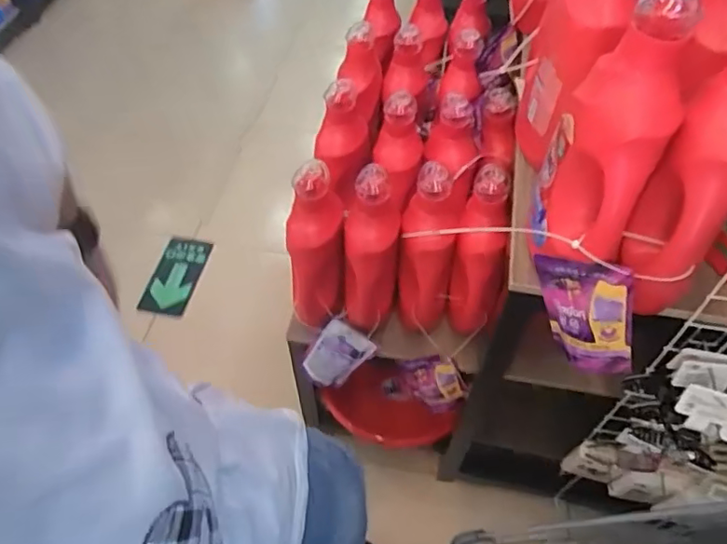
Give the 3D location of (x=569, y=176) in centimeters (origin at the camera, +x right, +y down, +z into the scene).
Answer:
(22.1, -10.2, 59.8)

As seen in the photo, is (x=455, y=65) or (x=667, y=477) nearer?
(x=667, y=477)

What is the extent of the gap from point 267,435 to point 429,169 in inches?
18.86

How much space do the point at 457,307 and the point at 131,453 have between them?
2.514 ft

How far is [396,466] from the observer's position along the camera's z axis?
141.6cm

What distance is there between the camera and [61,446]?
221mm

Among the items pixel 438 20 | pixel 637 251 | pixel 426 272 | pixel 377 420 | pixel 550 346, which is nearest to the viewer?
pixel 637 251

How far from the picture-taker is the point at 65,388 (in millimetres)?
229

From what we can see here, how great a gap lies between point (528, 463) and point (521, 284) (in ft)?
2.587

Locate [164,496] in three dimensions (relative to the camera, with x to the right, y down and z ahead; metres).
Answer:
(-0.093, 0.105, 0.260)

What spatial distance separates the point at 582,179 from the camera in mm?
580

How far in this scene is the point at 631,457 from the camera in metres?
0.867

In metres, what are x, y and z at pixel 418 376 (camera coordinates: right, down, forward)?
(0.102, 0.197, 1.047)

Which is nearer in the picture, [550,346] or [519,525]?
[550,346]

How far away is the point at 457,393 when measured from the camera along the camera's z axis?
1.058 m

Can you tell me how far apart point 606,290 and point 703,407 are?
0.190 m

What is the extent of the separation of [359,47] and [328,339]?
1.857 feet

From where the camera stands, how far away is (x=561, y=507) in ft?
4.142

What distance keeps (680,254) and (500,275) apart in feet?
1.175

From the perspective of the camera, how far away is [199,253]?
1.830m

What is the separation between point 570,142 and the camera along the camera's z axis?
596 mm

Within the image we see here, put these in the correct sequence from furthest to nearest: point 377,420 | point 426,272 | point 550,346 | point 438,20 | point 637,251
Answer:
point 377,420 → point 438,20 → point 550,346 → point 426,272 → point 637,251
